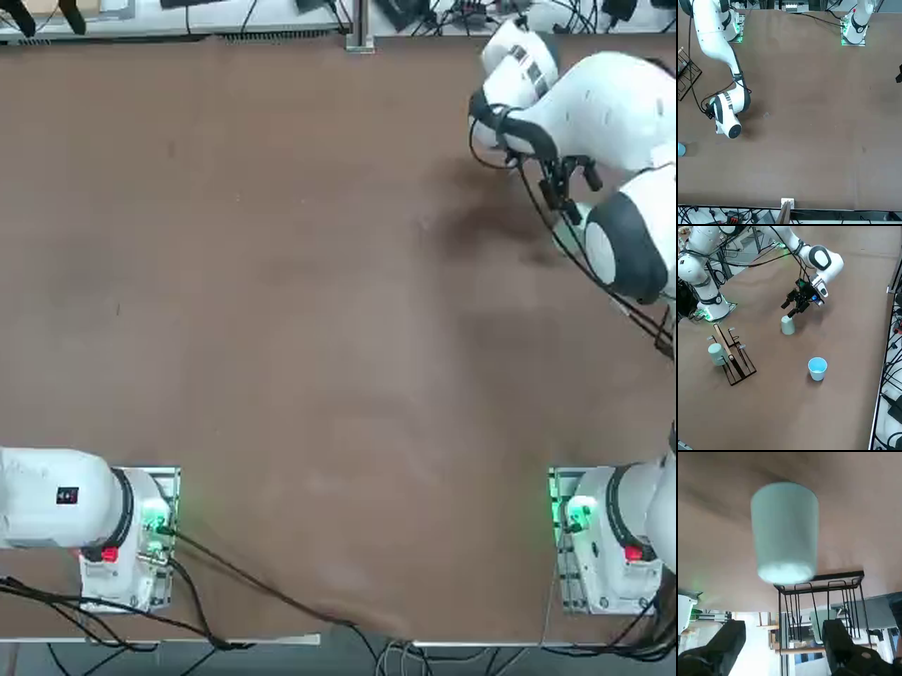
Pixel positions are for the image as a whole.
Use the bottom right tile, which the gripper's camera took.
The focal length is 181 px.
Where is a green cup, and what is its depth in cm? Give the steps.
Pixel: (784, 531)
Edge pixels: (784, 482), (784, 584)
Apparent size = 584 - 482 = 102 px
Actual size ≈ 9.8 cm
Depth = focal length · actual size / apparent size = 181 · 9.8 / 102 = 17.4 cm
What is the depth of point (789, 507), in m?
0.166
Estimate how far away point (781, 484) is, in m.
0.171
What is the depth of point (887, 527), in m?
0.254
